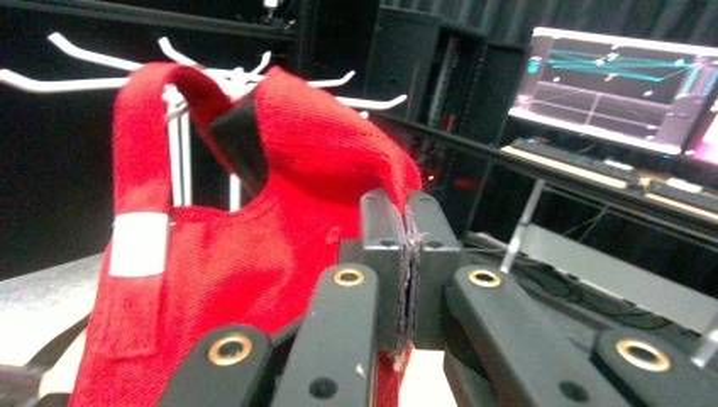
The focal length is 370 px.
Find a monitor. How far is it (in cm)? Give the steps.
Pixel: (618, 89)
Opposite edges: (605, 138), (625, 38)
Size in pixels = sqrt((625 - 605)^2 + (138 - 38)^2) = 102 px
True size: about 35.2 cm
Distance = focal length * true size / size in pixels = 370 * 35.2 / 102 = 127.7 cm
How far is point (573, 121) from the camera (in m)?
1.442
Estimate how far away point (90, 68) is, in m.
1.085
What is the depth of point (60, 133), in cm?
115.1
